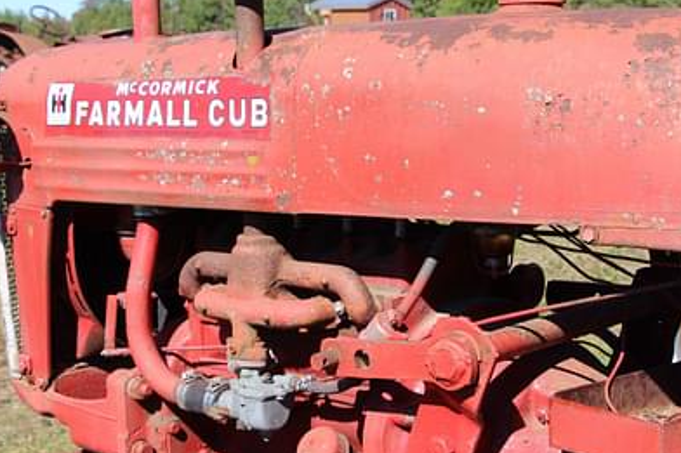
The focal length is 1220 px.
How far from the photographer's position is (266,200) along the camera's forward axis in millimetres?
2792

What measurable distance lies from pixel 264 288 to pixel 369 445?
0.44m

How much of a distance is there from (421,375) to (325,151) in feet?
1.77

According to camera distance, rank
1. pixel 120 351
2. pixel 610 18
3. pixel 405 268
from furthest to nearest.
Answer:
pixel 120 351 > pixel 405 268 > pixel 610 18

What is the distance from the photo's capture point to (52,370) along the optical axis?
11.9ft

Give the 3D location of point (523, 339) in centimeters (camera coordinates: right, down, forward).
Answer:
(38, 23, 249)

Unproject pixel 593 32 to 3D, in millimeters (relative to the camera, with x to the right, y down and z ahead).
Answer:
(490, -377, 2363)

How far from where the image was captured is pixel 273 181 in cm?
278

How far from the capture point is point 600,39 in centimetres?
234

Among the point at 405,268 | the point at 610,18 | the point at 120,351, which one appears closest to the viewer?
the point at 610,18

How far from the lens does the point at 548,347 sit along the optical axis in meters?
2.70

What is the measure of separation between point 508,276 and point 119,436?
3.65ft

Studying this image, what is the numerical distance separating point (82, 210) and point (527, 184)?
1590 millimetres

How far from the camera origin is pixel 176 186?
119 inches

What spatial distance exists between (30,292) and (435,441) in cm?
151

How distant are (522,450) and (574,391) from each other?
26cm

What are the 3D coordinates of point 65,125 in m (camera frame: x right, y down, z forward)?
(-0.75, -0.28, 3.38)

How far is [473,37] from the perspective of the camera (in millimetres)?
2504

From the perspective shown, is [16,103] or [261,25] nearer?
[261,25]

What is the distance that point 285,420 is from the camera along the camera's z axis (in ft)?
9.04

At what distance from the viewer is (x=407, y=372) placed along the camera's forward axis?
2517mm
